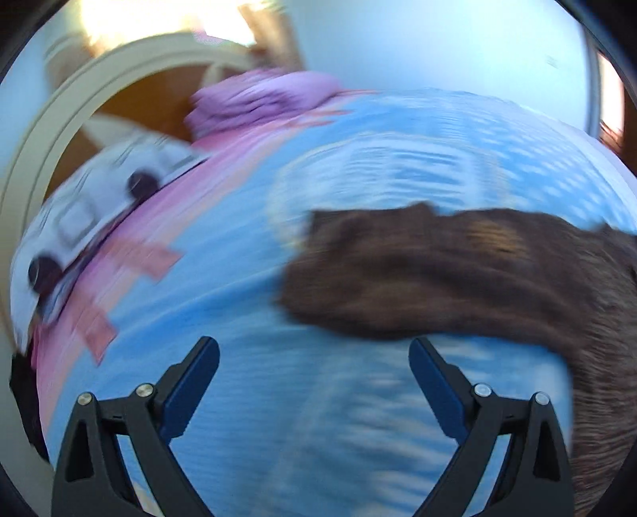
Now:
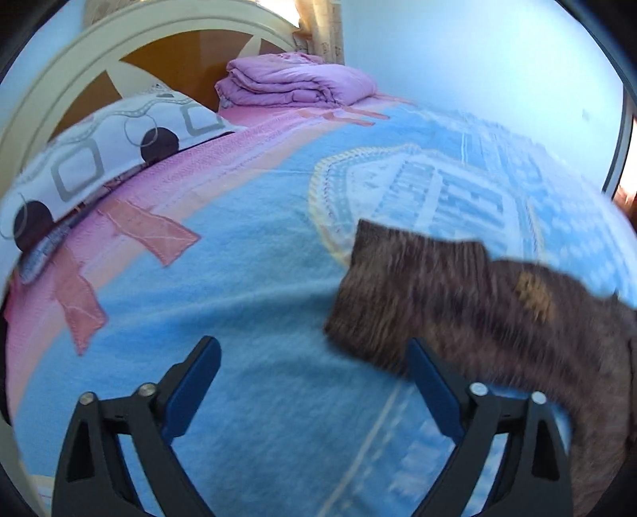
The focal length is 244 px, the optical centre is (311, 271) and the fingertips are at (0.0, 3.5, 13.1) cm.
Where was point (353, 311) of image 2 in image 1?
[302, 285]
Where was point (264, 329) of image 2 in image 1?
[233, 313]
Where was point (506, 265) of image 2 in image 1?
[460, 218]
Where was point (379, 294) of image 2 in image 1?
[326, 267]
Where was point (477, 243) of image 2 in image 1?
[422, 204]
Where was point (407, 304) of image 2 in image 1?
[354, 270]
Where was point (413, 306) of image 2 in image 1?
[359, 272]
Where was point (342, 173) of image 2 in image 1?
[299, 174]
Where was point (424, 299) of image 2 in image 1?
[371, 263]
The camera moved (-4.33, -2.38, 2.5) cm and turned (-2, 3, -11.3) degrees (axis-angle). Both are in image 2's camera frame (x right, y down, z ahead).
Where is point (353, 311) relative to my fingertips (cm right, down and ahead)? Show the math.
Match in image 1: (302, 285)
Lens distortion: small
Corrected for the turn = (302, 285) rotated by (2, -3, 11.3) degrees = (288, 273)
Shift in x = 288 − 353 = -65 px
Pixels from centre = 288 − 311 = -23 px
Depth = (focal length × move right − pixels from centre × move ahead) / shift = (244 × (-4.33) − (-23) × 2.5) / (-65) = (-1056.52 − (-57.5)) / (-65) = -999.02 / (-65) = 15.4 cm
Right of the camera ≈ 2.8 cm
Down from the camera ≈ 2.6 cm
From the fingertips = (right, down, depth) − fingertips = (2.8, 2.6, 15.4) − (0.0, 3.5, 13.1) = (2.8, -0.9, 2.3) cm
If I closed now, would that point be between the fingertips? no
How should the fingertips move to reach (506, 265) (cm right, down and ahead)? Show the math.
Match in image 1: (460, 218)
Lens distortion: too large to triangulate
Estimated depth ≈ 17.8 cm
Right of the camera ≈ 18.7 cm
Down from the camera ≈ -0.5 cm
From the fingertips = (right, down, depth) − fingertips = (18.7, -0.5, 17.8) − (0.0, 3.5, 13.1) = (18.7, -4.0, 4.7) cm
If I closed now, would that point be between the fingertips? no
